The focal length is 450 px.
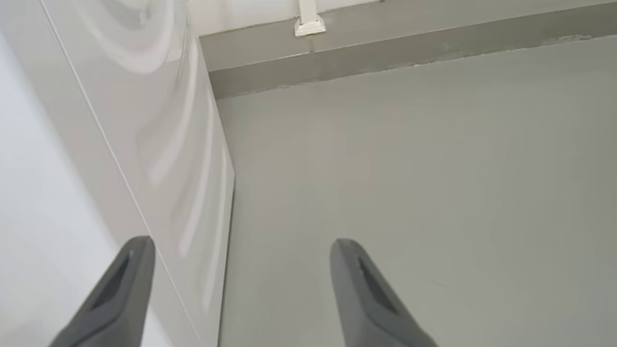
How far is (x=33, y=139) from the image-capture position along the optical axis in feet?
0.719

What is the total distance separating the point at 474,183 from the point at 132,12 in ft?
1.656

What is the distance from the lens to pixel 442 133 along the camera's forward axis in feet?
2.508

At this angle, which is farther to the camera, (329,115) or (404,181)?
(329,115)

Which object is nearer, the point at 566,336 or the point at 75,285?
the point at 75,285

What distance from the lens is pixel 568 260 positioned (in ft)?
1.758

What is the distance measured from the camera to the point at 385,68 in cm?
96.1

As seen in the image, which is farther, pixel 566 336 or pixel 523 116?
pixel 523 116

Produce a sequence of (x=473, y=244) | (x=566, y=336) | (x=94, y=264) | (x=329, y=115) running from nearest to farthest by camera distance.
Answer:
(x=94, y=264), (x=566, y=336), (x=473, y=244), (x=329, y=115)

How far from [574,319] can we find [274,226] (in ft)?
1.164

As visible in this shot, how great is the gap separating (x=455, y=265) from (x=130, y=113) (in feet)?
1.344

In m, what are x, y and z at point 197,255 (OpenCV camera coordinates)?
(-0.118, 0.088, 0.459)

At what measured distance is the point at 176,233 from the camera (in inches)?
15.83

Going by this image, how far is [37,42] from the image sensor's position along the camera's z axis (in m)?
0.217

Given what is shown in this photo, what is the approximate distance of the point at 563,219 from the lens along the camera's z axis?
22.99 inches

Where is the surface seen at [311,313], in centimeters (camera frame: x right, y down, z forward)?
(0.3, 16.2, 51.8)

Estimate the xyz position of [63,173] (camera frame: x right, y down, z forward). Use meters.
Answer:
(-0.141, 0.000, 0.234)

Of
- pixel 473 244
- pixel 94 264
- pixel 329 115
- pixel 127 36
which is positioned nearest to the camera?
pixel 94 264

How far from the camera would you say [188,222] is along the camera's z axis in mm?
441

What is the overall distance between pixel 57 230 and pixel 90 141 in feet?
0.201

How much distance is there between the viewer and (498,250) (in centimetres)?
56.0

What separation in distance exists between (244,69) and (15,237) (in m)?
0.712

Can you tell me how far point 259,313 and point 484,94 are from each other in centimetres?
57.1
